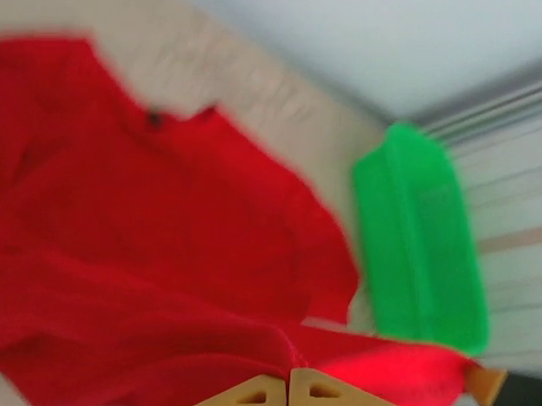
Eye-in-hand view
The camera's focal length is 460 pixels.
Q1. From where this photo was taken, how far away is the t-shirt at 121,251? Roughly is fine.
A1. 0.42 m

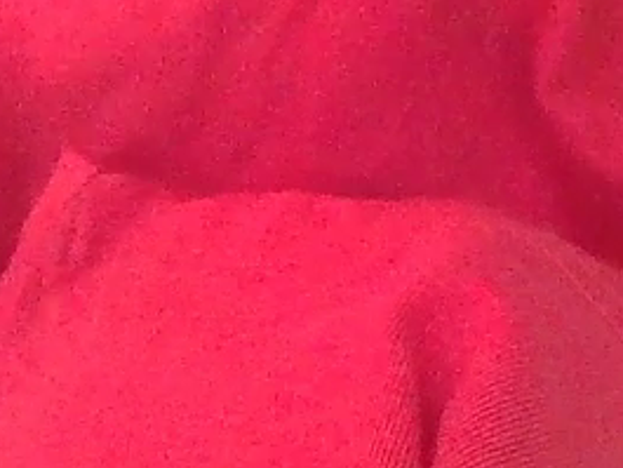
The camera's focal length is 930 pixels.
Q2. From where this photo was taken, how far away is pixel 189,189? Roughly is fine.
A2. 0.22 m

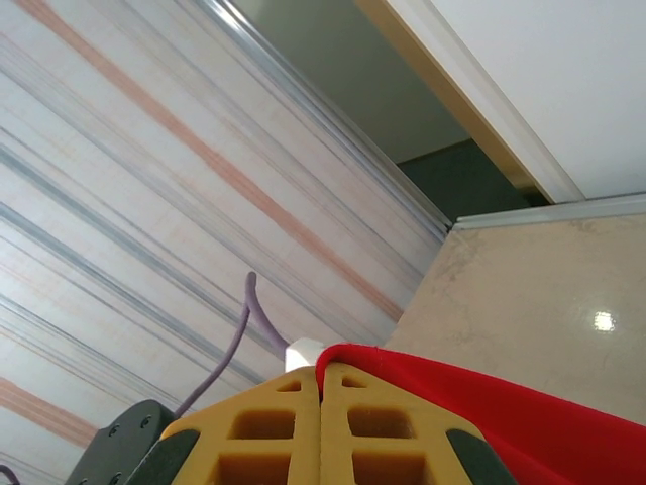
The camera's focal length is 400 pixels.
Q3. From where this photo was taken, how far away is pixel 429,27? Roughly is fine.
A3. 0.66 m

